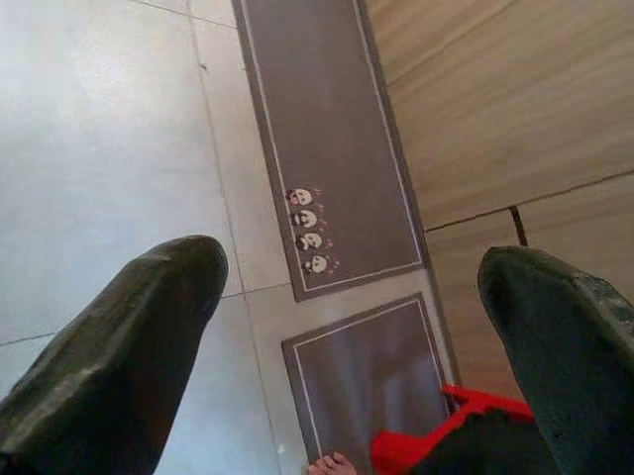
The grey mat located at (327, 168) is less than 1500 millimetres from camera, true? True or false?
true
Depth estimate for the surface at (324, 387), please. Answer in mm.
The surface at (324, 387) sits about 788 millimetres away.
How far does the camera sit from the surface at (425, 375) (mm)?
Close to 985 millimetres.
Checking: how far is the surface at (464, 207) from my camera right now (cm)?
94.4 centimetres.
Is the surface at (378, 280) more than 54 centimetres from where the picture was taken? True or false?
true
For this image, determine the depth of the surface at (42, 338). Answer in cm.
55.1 centimetres, roughly.
